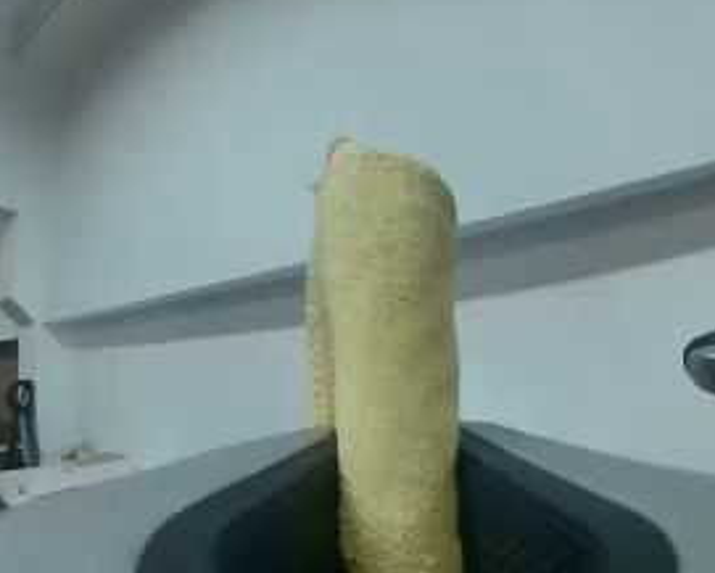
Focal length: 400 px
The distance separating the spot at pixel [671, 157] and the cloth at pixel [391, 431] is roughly 0.826 meters.
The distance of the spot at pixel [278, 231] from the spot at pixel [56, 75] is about 2.373 meters.
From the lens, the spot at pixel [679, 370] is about 0.691 meters away.
